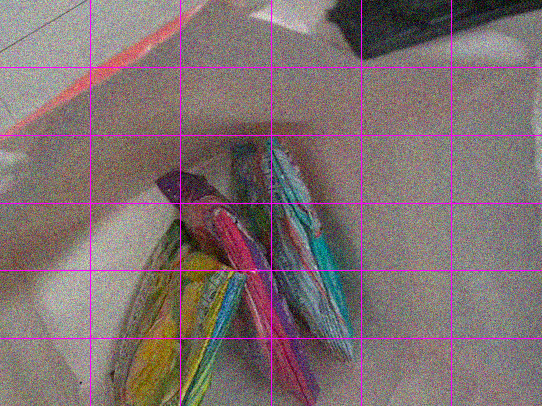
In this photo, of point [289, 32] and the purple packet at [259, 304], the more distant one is the purple packet at [259, 304].
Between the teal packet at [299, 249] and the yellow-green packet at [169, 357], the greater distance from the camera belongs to the teal packet.
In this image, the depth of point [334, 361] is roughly 12.4 in.
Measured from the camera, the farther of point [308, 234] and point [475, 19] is point [308, 234].
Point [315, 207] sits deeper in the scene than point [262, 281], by 2.4 in.
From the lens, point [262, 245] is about 11.2 in away.
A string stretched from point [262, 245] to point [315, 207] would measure 1.9 in.
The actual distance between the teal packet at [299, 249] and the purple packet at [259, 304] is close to 1.7 in.
